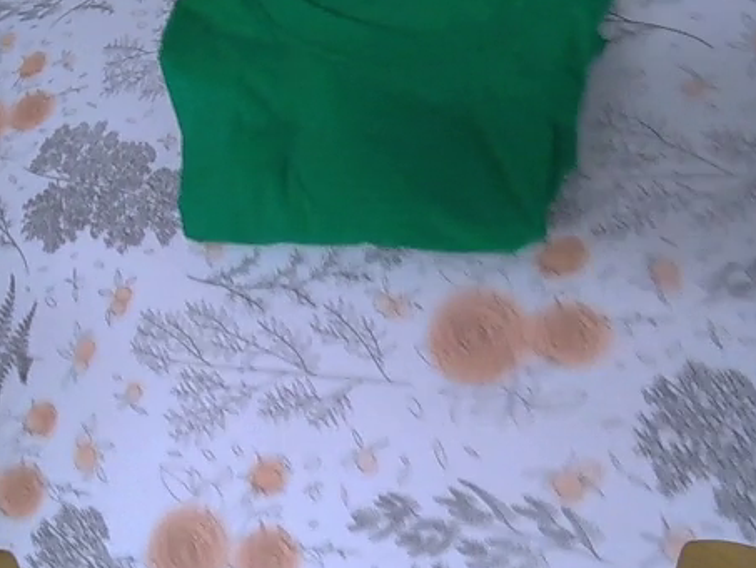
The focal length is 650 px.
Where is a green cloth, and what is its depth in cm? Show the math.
Pixel: (354, 107)
Edges: (176, 114), (584, 86)
Apparent size = sqrt((584 - 176)^2 + (114 - 86)^2) = 409 px
True size ≈ 19.4 cm
Distance from the camera = focal length * true size / apparent size = 650 * 19.4 / 409 = 30.8 cm
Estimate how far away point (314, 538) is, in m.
0.30
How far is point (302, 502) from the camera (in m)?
0.31
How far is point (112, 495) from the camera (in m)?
0.33
